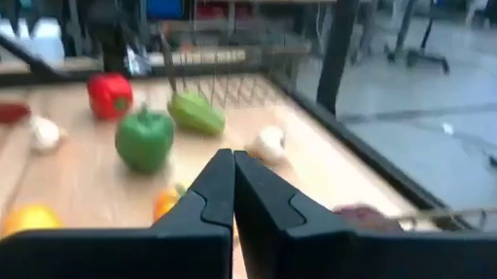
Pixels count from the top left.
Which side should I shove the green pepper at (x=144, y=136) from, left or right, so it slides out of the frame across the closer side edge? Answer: right
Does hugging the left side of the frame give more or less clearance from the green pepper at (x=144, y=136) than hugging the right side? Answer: less
